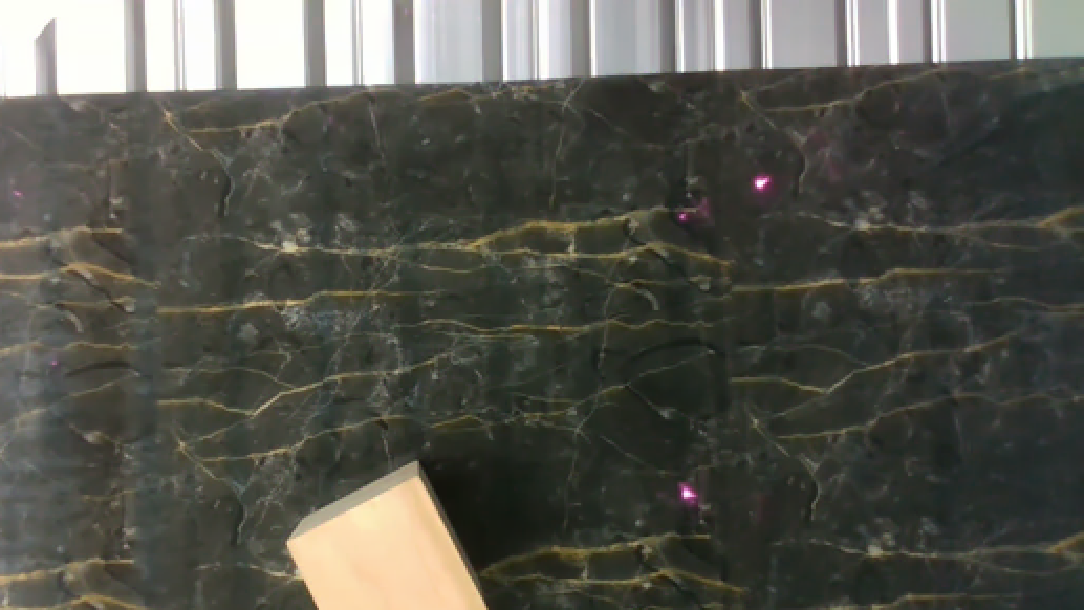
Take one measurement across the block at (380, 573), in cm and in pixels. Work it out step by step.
Actual span ≈ 6.0 cm
Edge pixels: (318, 605), (454, 536)
Span in the image = sqrt((454 - 318)^2 + (605 - 536)^2) = 153 px
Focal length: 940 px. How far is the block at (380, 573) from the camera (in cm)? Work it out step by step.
Depth = focal length * actual span / span in the image = 940 * 6.0 / 153 = 36.9 cm
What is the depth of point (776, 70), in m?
0.436
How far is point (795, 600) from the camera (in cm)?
43.4
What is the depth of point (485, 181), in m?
0.432
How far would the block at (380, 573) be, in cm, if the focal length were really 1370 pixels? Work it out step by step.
Depth = focal length * actual span / span in the image = 1370 * 6.0 / 153 = 53.7 cm
